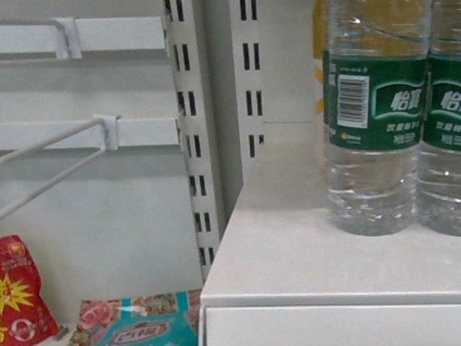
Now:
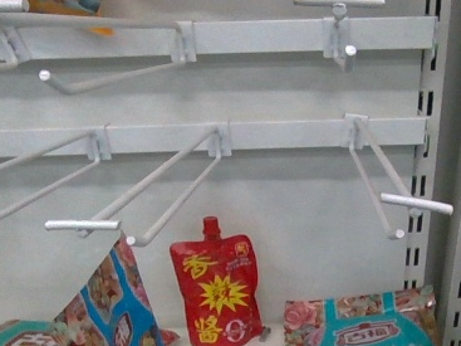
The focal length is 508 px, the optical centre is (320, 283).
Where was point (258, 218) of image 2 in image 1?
[39, 218]
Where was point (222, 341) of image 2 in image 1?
[10, 340]
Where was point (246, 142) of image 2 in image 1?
[0, 143]
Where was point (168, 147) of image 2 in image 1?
out of view
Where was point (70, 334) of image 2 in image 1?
out of view
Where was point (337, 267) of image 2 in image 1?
[132, 267]
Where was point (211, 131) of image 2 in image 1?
out of view
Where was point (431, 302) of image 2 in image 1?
hidden
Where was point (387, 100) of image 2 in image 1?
[144, 100]
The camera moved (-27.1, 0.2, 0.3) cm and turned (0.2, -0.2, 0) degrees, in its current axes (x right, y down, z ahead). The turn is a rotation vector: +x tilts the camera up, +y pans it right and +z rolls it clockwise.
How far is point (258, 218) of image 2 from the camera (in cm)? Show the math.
Match in image 1: (39, 218)
Lens distortion: small
Corrected for the turn = (39, 218) rotated by (-0.2, 0.2, 0) degrees = (41, 220)
Parallax in x = 41 − 258 = -217 px
Pixels from centre = 41 − 320 = -279 px
Depth = (focal length × move right − pixels from centre × move ahead) ÷ parallax = (508 × (-27.1) − (-279) × 0.3) ÷ (-217) = (-13766.8 − (-83.7)) ÷ (-217) = -13683.1 ÷ (-217) = 63.1 cm
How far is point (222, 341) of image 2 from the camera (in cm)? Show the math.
Match in image 1: (10, 340)
Lens distortion: small
Corrected for the turn = (10, 340) rotated by (-0.2, 0.2, 0) degrees = (12, 342)
Parallax in x = 12 − 222 = -210 px
Pixels from centre = 12 − 320 = -308 px
Depth = (focal length × move right − pixels from centre × move ahead) ÷ parallax = (508 × (-27.1) − (-308) × 0.3) ÷ (-210) = (-13766.8 − (-92.4)) ÷ (-210) = -13674.4 ÷ (-210) = 65.1 cm
